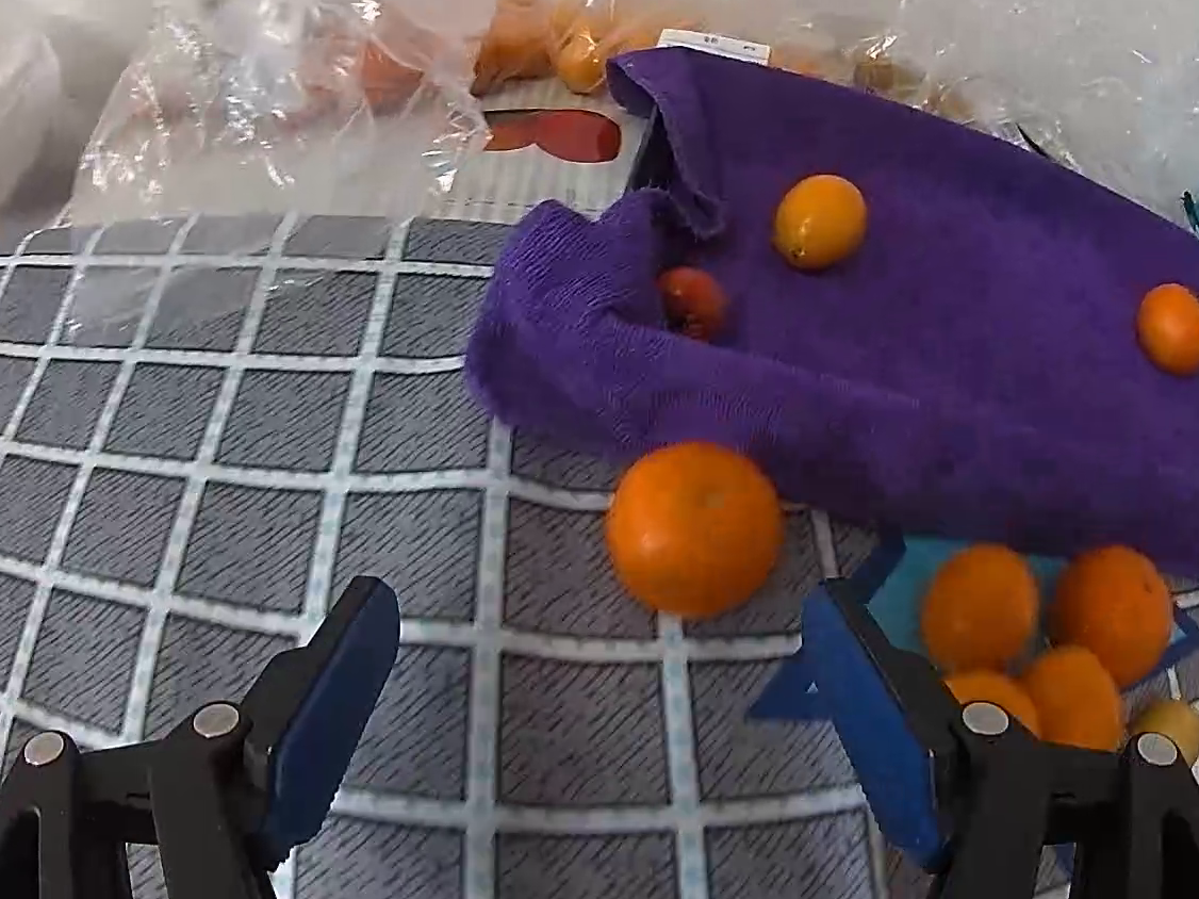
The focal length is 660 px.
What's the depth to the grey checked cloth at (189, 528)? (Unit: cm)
14.3 cm.

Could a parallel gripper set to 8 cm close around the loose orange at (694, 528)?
Yep.

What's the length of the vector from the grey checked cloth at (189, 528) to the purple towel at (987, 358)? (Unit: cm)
25.7 cm.

